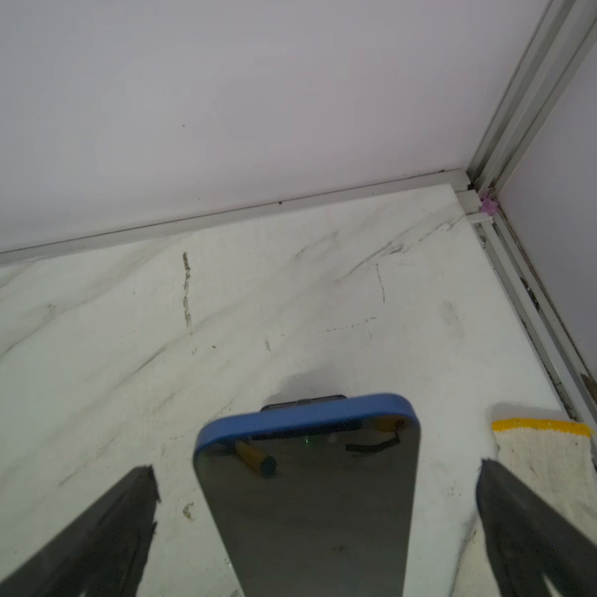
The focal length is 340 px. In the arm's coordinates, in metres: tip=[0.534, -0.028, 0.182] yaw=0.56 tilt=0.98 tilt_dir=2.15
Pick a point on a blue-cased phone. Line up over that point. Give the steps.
Blue-cased phone: at (305, 496)
Where the gripper would land: (309, 481)
Offset right in the image ≈ -0.001 m
Offset up in the image ≈ -0.004 m
Image right, in the arm's axes = (cos(yaw), sin(yaw)) = (cos(0.56), sin(0.56)) = (0.847, 0.531)
Image up, in the arm's axes = (-sin(yaw), cos(yaw)) = (-0.531, 0.847)
Move = offset right × image right + offset up × image up = -0.001 × (0.847, 0.531) + (-0.004) × (-0.531, 0.847) = (0.001, -0.004) m
New position = tip + move = (0.534, -0.028) + (0.001, -0.004) = (0.535, -0.032) m
Distance to move = √(0.001² + (-0.004)²) = 0.004 m
Lined up already (within 0.02 m)? 0.004 < 0.02, so yes
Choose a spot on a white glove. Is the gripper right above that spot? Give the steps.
White glove: at (547, 465)
Where the gripper would land: (309, 481)
Offset right in the image ≈ 0.162 m
Offset up in the image ≈ 0.010 m
Image right, in the arm's axes = (cos(yaw), sin(yaw)) = (cos(0.56), sin(0.56)) = (0.847, 0.531)
Image up, in the arm's axes = (-sin(yaw), cos(yaw)) = (-0.531, 0.847)
Move = offset right × image right + offset up × image up = 0.162 × (0.847, 0.531) + 0.010 × (-0.531, 0.847) = (0.132, 0.094) m
New position = tip + move = (0.534, -0.028) + (0.132, 0.094) = (0.666, 0.066) m
Distance to move = √(0.132² + 0.094²) = 0.162 m
Lined up (within 0.02 m)? 0.162 ≥ 0.02, so no
